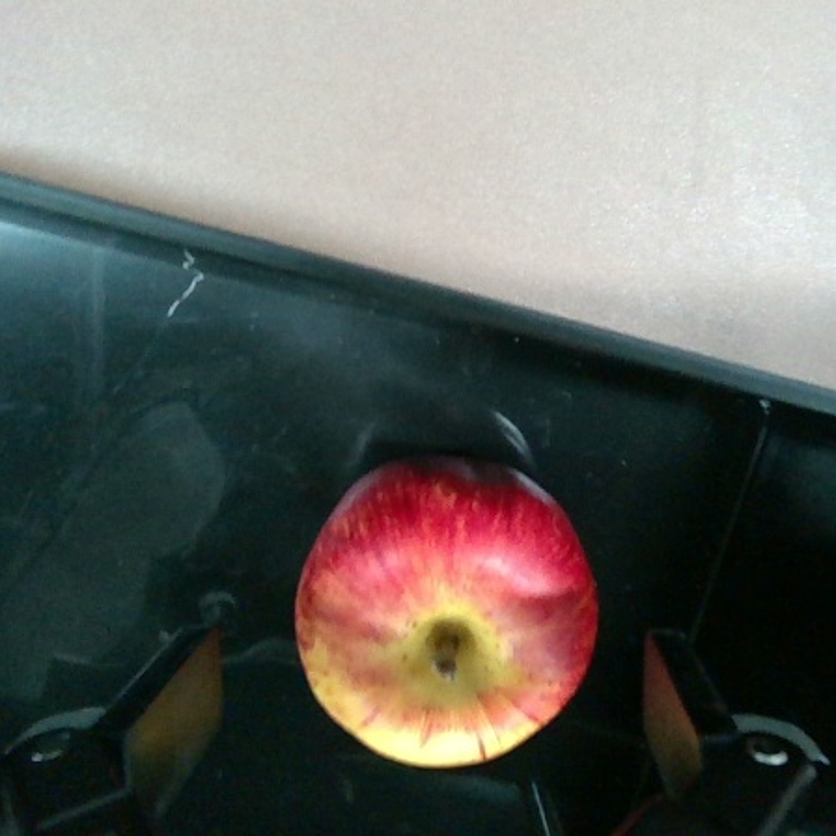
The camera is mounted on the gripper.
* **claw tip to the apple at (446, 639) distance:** 7 mm
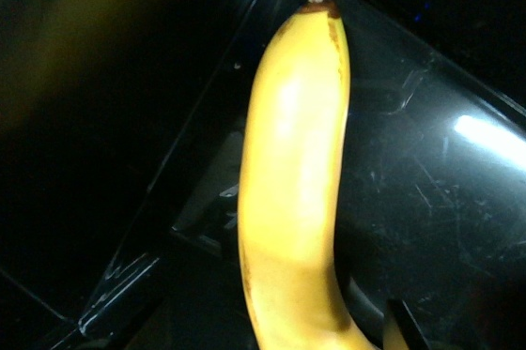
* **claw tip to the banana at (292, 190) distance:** 73 mm
